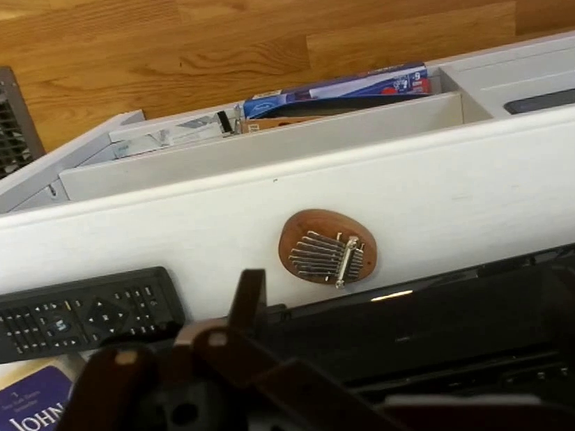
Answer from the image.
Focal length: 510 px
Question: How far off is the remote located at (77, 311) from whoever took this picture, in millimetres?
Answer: 389 mm.

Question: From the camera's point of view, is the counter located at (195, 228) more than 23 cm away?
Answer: Yes.

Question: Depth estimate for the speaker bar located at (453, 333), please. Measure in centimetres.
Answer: 31.3 cm.

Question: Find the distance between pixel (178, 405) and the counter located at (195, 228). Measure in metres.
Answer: 0.270 m.

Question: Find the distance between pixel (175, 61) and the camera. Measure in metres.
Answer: 0.967 m.

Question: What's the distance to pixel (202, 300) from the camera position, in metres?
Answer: 0.405 m.

